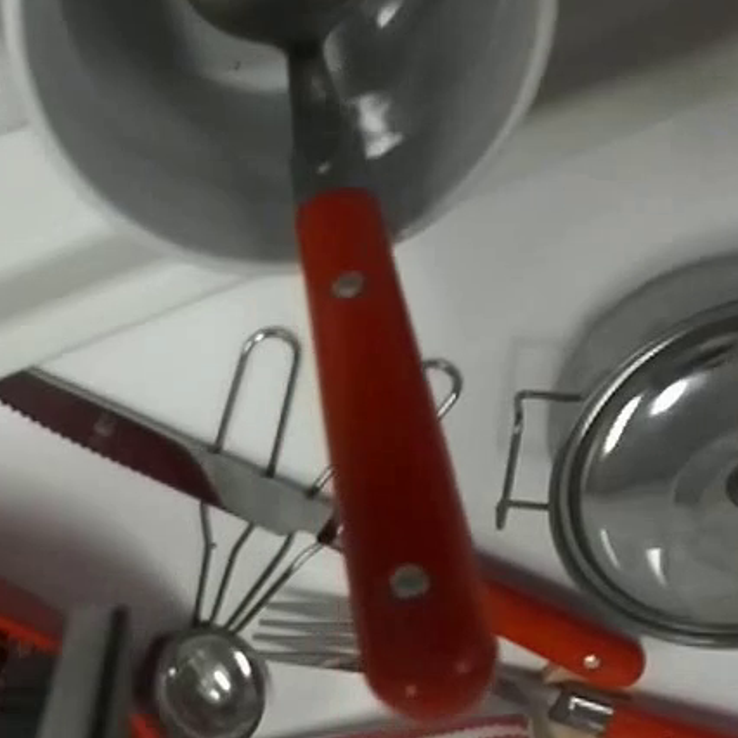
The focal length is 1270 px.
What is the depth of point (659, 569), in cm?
31.0
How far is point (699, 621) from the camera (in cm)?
31.9
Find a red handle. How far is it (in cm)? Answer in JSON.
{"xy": [409, 546], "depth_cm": 16.1}
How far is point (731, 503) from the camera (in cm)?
29.5
